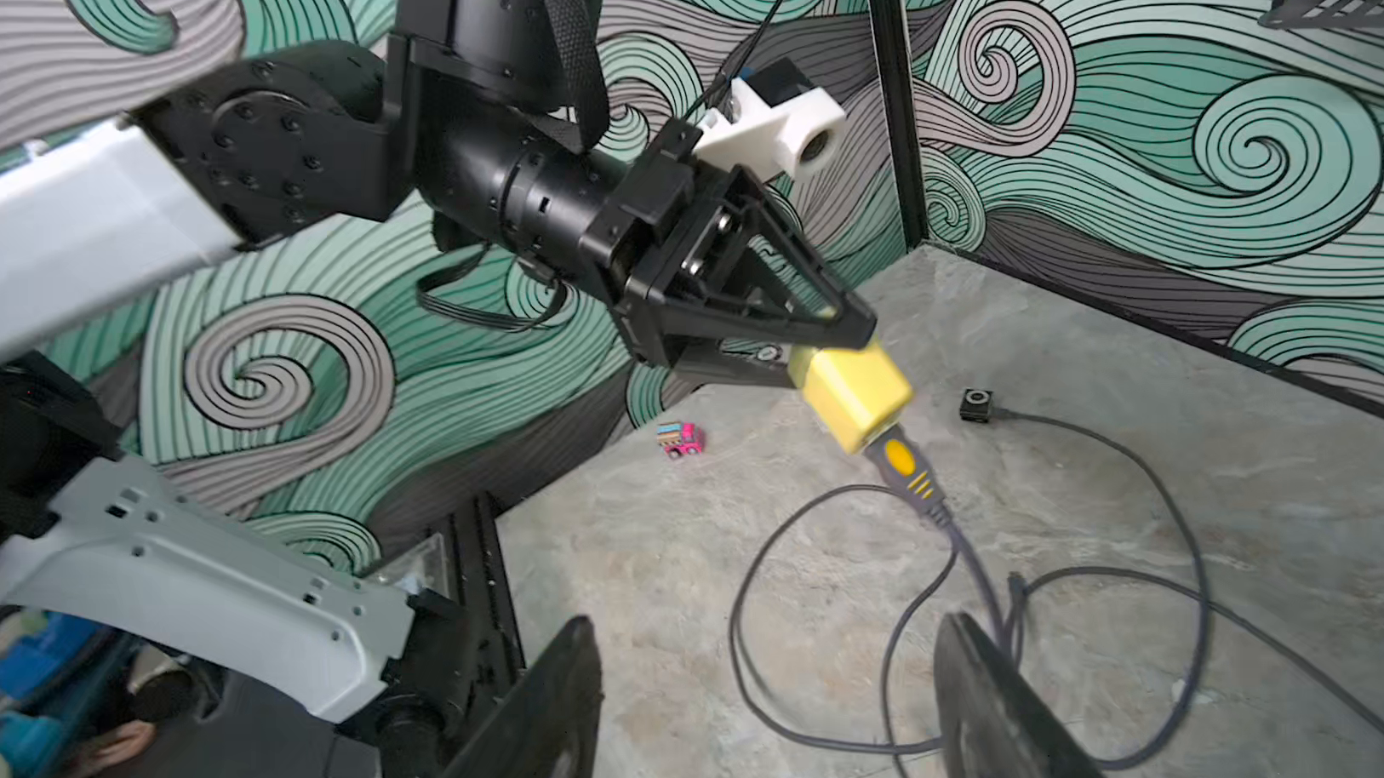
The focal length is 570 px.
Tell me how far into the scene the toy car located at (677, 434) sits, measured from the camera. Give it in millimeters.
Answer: around 688 mm
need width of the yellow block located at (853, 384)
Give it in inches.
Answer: around 1.3 in
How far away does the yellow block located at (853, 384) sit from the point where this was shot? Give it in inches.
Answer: around 8.3 in
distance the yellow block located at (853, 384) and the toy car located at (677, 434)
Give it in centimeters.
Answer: around 50.6 cm
